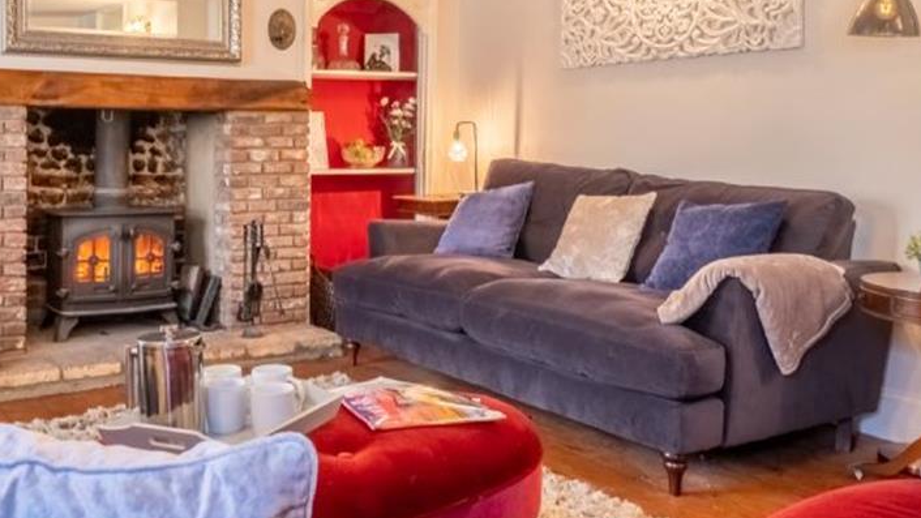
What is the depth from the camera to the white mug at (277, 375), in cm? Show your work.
Edges: (248, 374), (304, 391)
Real span across the line of sight ≈ 13.5 cm
Apparent span = √((304 − 248)² + (391 − 374)²) = 59 px
Focal length ≈ 930 px
Distance = focal length × real span / apparent span = 930 × 13.5 / 59 = 212.8 cm
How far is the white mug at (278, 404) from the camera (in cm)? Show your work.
Edges: (270, 380), (270, 433)
Real span across the line of sight ≈ 11.7 cm
Apparent span = 433 − 380 = 53 px
Distance = focal length × real span / apparent span = 930 × 11.7 / 53 = 205.3 cm
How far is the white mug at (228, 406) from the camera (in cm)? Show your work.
Edges: (225, 376), (225, 437)
Real span across the line of sight ≈ 13.1 cm
Apparent span = 437 − 376 = 61 px
Distance = focal length × real span / apparent span = 930 × 13.1 / 61 = 199.7 cm
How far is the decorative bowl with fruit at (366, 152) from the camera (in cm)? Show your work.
Edges: (340, 154), (385, 154)
Real span across the line of sight ≈ 27.5 cm
Apparent span = 385 − 340 = 45 px
Distance = focal length × real span / apparent span = 930 × 27.5 / 45 = 568.3 cm
